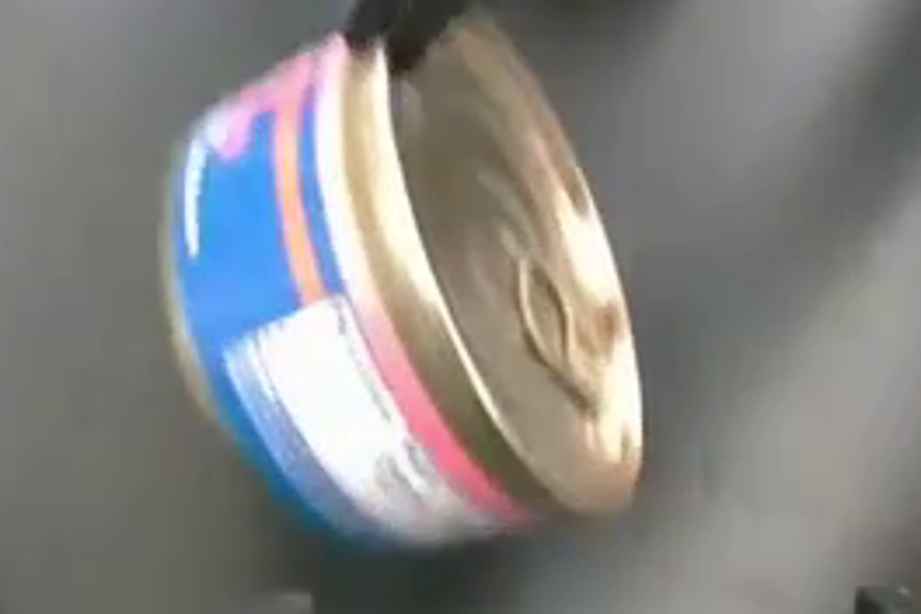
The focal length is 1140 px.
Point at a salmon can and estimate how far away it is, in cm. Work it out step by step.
Location: (388, 273)
Edges: (339, 41), (446, 543)
Span in the image = sqrt((446 - 339)^2 + (543 - 41)^2) = 513 px
Actual span: about 7.5 cm
Depth = focal length * actual span / span in the image = 1140 * 7.5 / 513 = 16.7 cm
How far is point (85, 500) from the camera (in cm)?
26.0
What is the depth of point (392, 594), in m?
0.260
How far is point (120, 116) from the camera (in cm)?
29.8
